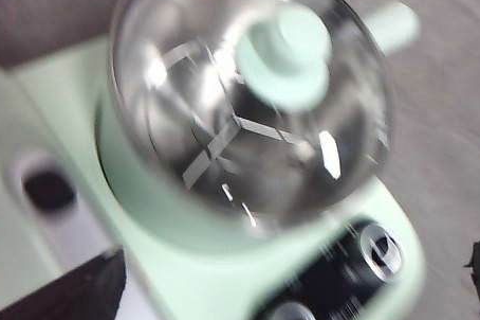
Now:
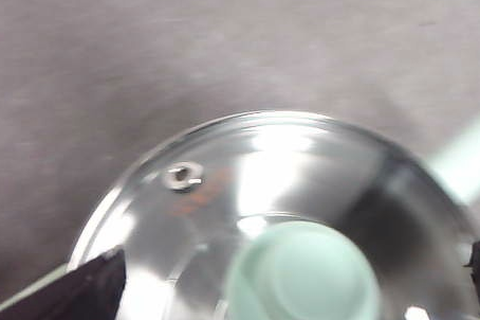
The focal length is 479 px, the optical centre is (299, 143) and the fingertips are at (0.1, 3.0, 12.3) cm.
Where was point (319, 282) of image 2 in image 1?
[307, 38]
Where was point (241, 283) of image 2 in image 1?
[246, 42]
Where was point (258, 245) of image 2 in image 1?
[258, 22]
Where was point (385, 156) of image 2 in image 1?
[334, 7]
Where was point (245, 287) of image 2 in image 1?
[249, 45]
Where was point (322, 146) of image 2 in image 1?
out of view
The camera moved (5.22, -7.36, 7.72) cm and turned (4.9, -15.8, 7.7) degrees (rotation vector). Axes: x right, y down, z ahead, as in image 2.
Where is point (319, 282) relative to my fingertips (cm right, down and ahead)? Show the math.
Same point in image 1: (307, 38)
Lens distortion: small
With the camera's turn undone = (307, 38) rotated by (-4.9, 15.8, -7.7) degrees = (430, 68)
Parallax in y = 68 - 282 = -214 px
Pixels from centre = 68 - 143 = -75 px
Depth = (focal length × move down - pixels from centre × move ahead) / parallax = (479 × (-7.36) - (-75) × 7.72) / (-214) = (-3525.44 - (-579)) / (-214) = -2946.44 / (-214) = 13.8 cm
Right of the camera = (x - centre x) × depth / focal length = (319 - 299) × 13.8 / 479 = 0.6 cm
Down from the camera = (y - centre y) × depth / focal length = (282 - 143) × 13.8 / 479 = 4.0 cm
Offset = (right, down, depth) - fingertips = (0.6, 4.0, 13.8) - (0.1, 3.0, 12.3) = (0.5, 1.0, 1.5) cm
Between the fingers? maybe
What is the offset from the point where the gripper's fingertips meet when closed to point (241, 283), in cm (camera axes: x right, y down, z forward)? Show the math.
Same point in image 1: (246, 42)
Lens distortion: small
With the camera's turn undone = (246, 42) rotated by (-4.9, 15.8, -7.7) degrees = (368, 83)
Parallax in y = 83 - 283 = -200 px
Pixels from centre = 83 - 143 = -60 px
Depth = (focal length × move down - pixels from centre × move ahead) / parallax = (479 × (-7.36) - (-60) × 7.72) / (-200) = (-3525.44 - (-463.2)) / (-200) = -3062.24 / (-200) = 15.3 cm
Right of the camera = (x - centre x) × depth / focal length = (241 - 299) × 15.3 / 479 = -1.9 cm
Down from the camera = (y - centre y) × depth / focal length = (283 - 143) × 15.3 / 479 = 4.5 cm
Offset = (right, down, depth) - fingertips = (-1.9, 4.5, 15.3) - (0.1, 3.0, 12.3) = (-2.0, 1.5, 3.0) cm
Between the fingers? no
